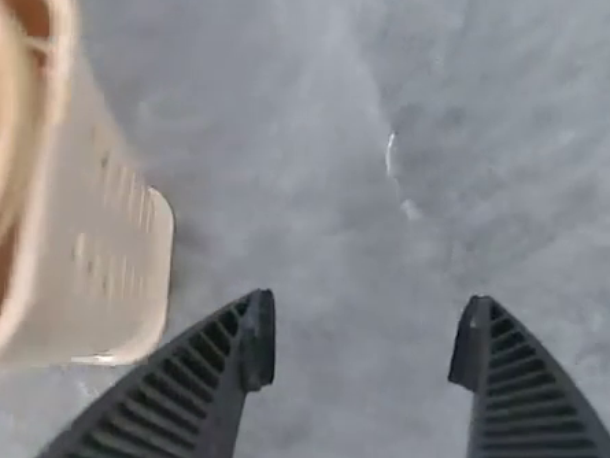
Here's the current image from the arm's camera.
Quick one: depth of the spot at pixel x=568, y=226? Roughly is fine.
around 279mm
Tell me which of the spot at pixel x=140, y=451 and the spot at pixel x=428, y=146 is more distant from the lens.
the spot at pixel x=428, y=146
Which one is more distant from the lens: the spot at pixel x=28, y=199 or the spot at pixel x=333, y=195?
the spot at pixel x=333, y=195
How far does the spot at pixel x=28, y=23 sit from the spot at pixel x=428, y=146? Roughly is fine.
around 195mm
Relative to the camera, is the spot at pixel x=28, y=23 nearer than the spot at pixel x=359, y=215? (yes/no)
yes
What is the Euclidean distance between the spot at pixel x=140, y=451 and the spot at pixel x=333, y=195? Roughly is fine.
around 194mm
